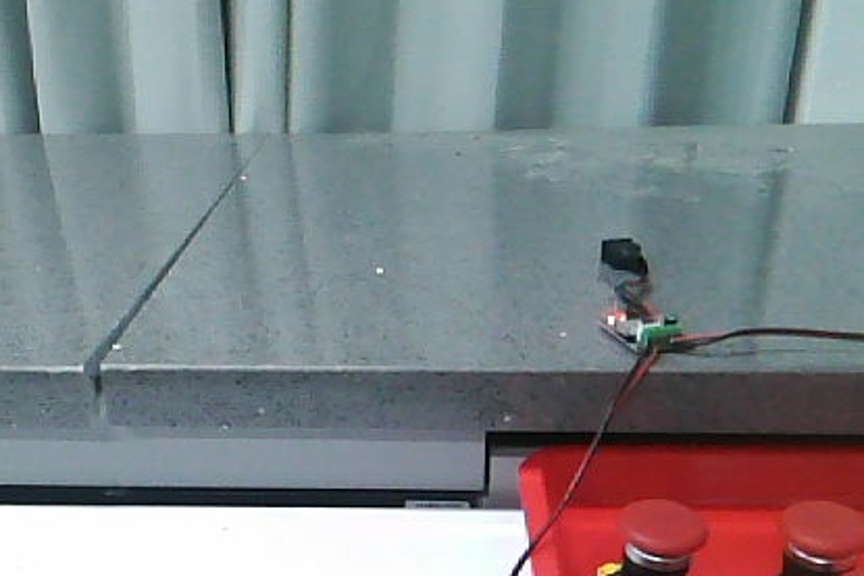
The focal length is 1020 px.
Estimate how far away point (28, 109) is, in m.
1.172
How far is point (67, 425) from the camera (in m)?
0.585
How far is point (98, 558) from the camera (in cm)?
57.4
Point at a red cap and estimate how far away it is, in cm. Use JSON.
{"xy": [663, 527], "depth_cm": 43.8}
